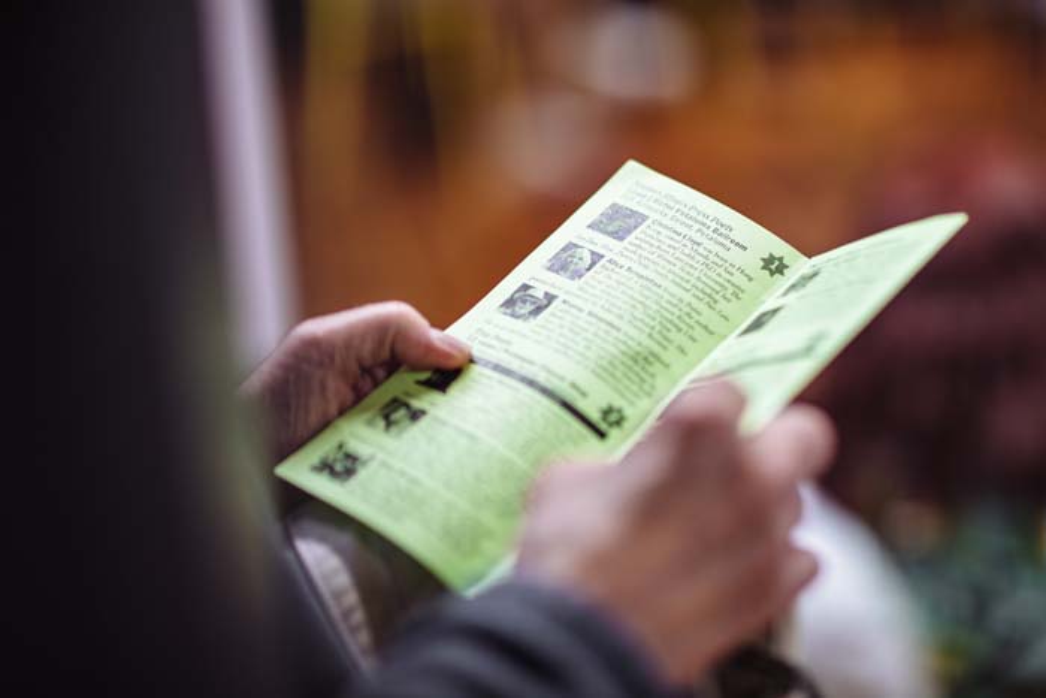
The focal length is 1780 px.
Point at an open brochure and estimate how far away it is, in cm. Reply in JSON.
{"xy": [599, 359], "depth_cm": 60.9}
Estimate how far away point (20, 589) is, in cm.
43.4
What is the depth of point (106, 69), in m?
0.433
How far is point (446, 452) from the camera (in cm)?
58.9
